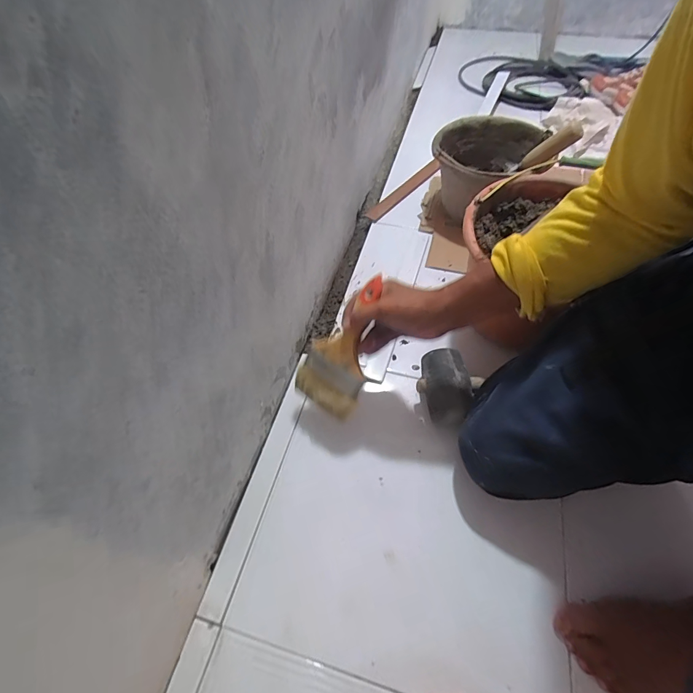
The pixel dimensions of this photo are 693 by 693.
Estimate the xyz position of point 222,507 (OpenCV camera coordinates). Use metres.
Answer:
(-0.160, 0.207, 0.468)

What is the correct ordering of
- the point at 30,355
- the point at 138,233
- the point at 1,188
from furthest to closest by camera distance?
1. the point at 138,233
2. the point at 30,355
3. the point at 1,188

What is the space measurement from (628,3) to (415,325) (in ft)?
6.57

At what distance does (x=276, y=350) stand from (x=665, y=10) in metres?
2.16

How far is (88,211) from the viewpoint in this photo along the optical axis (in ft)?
0.68

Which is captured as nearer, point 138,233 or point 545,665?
point 138,233

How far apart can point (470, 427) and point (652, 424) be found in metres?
0.19

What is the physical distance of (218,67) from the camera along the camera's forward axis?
285mm

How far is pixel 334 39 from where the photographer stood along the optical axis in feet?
1.74

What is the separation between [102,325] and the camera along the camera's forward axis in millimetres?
230

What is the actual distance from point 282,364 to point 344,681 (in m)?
0.40

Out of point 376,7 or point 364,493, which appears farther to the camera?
point 376,7

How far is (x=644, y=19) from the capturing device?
4.944 ft

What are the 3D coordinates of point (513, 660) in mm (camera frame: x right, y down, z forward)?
(194, 365, 422)

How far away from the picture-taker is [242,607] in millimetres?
451

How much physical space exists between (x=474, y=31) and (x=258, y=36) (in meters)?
1.88

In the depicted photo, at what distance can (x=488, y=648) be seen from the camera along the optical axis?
42.8 centimetres

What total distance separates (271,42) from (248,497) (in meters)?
0.56

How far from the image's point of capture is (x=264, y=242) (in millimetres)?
439

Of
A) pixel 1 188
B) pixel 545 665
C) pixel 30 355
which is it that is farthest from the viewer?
pixel 545 665

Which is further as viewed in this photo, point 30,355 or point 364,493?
point 364,493

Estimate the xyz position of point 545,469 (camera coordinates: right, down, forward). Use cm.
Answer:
(22.5, 13.9, 41.2)

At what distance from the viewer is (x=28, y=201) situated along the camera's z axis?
0.580 feet
